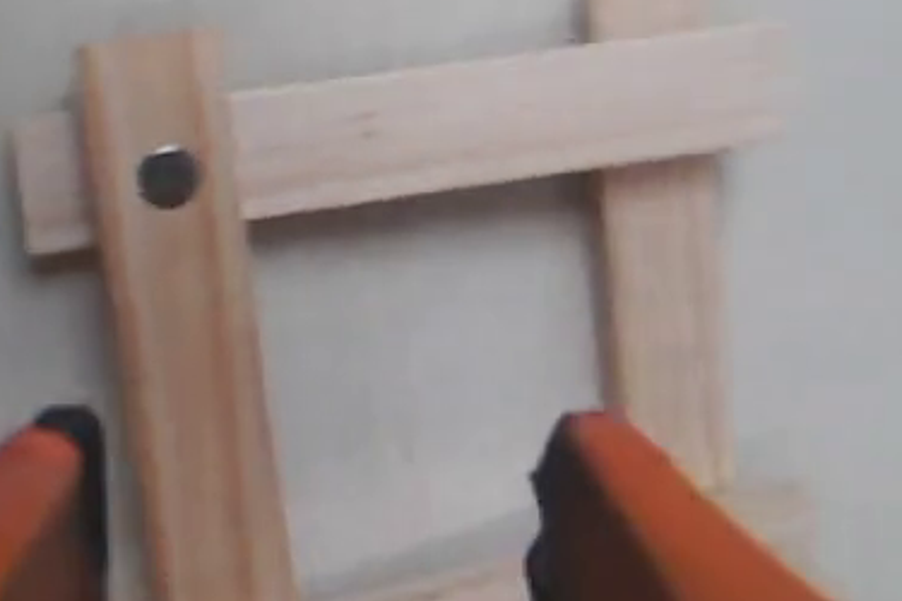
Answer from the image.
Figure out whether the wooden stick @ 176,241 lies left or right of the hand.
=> left
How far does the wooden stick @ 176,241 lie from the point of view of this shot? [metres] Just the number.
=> 0.146
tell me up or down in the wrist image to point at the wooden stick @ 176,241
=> up
